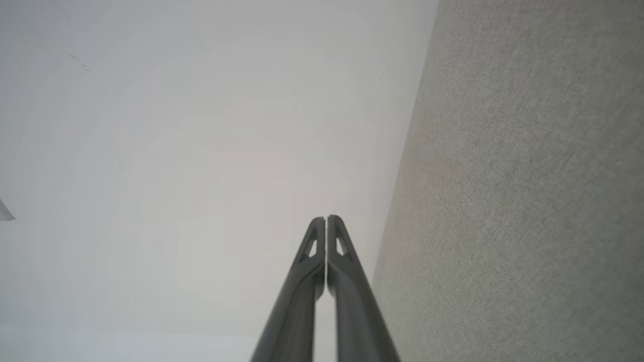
Quick one: depth of the spot at pixel (428, 286)? Measure in cm.
The image puts the spot at pixel (428, 286) at a depth of 27.3 centimeters.
Tell me which of the spot at pixel (412, 286) and the spot at pixel (341, 56) is more distant from the lens.
Given the spot at pixel (412, 286) and the spot at pixel (341, 56), the farther one from the lens is the spot at pixel (341, 56).
How far is the spot at pixel (385, 122) to the spot at pixel (428, 286)? Measure in cm.
The spot at pixel (385, 122) and the spot at pixel (428, 286) sit about 36.6 centimeters from each other.
